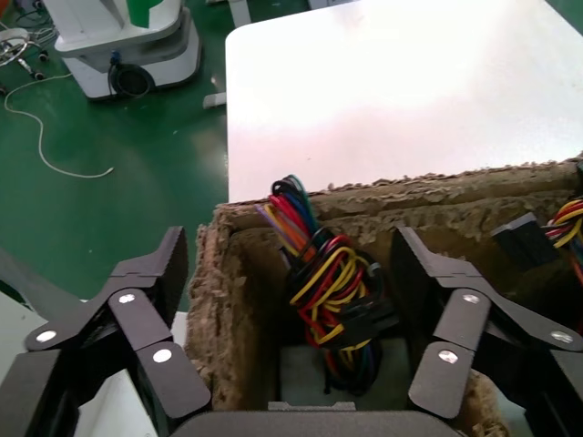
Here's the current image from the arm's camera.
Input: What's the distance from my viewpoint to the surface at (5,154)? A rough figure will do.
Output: 1.92m.
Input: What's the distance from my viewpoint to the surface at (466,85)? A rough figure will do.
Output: 0.65m.
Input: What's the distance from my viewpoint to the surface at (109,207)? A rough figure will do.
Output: 1.55m.
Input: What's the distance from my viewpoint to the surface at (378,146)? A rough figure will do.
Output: 0.61m.
